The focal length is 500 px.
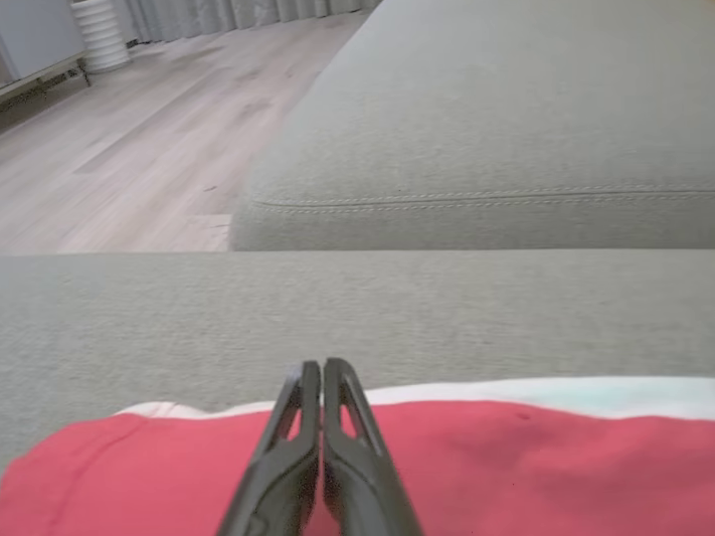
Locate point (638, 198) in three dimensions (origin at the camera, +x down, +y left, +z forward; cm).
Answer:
(-4.6, -19.0, 36.3)

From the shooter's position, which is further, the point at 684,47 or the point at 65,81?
the point at 65,81

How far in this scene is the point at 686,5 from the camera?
0.676 metres

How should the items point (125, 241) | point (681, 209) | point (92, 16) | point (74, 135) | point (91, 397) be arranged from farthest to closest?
point (92, 16) → point (74, 135) → point (125, 241) → point (681, 209) → point (91, 397)

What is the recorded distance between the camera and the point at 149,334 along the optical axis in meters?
0.211

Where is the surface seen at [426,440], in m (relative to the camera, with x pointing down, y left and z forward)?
(0.040, -0.016, 0.114)

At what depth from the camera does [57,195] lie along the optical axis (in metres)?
1.432

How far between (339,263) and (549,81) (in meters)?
0.320

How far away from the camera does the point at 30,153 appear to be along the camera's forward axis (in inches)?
72.13

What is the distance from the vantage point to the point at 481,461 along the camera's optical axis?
11.0 cm

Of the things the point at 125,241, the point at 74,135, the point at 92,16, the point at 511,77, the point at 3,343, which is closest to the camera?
the point at 3,343

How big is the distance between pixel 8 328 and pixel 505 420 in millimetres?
238

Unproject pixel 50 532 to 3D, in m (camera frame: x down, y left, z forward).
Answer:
(0.055, 0.065, 0.093)

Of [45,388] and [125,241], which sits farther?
[125,241]

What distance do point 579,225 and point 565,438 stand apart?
0.940ft

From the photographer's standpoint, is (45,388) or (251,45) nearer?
(45,388)

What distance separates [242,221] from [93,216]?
1.023 meters

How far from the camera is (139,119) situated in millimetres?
1967

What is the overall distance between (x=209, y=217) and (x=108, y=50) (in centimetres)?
224.9

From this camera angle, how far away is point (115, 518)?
9.6 centimetres

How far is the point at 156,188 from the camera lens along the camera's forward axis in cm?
136.9

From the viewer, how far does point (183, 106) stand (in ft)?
6.710

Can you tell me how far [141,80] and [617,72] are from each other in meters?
2.582
